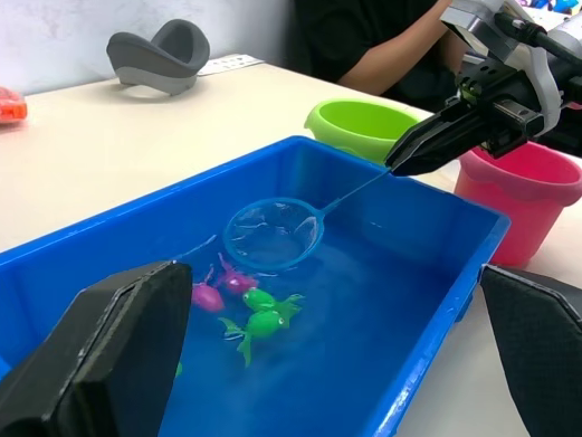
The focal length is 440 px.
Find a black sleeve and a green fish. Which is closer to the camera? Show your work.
Black sleeve: at (328, 9), depth: about 91.4 cm
Green fish: at (256, 297), depth: about 30.2 cm
Comparison: 30.2 < 91.4
Closer to the camera: green fish
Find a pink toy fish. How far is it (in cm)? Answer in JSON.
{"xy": [237, 281], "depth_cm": 32.3}
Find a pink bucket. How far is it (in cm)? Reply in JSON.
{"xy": [530, 184], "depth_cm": 34.4}
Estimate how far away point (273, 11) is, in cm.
94.6
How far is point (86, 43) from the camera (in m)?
0.681
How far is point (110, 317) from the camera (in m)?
0.067
